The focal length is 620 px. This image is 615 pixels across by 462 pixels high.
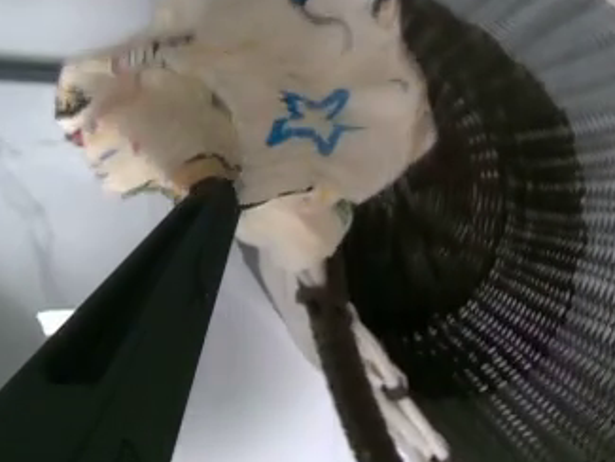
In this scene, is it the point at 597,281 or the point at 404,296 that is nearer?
the point at 597,281

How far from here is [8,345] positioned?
604 mm

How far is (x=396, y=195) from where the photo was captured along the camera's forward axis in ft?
2.189

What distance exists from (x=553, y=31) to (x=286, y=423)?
47.9cm

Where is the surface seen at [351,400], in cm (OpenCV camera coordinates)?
(1.3, 5.0, 18.2)

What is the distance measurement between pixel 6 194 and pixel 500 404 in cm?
48.3

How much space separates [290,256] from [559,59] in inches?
14.46

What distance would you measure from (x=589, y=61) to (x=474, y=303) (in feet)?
0.991

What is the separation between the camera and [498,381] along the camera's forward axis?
57.5 centimetres

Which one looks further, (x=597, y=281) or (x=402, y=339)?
(x=402, y=339)

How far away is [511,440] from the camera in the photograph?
0.495 metres

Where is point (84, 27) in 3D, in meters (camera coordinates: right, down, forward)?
(-0.200, -0.187, 0.594)

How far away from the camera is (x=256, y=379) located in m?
0.666

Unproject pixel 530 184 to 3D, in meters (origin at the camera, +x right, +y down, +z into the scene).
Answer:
(0.230, -0.048, 0.601)

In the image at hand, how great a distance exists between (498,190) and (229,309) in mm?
312

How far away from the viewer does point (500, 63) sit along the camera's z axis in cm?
52.6

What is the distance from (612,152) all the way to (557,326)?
0.180 meters

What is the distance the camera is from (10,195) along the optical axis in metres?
0.592

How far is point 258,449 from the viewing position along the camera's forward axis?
67.2 cm

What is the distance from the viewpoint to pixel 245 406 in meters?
0.664
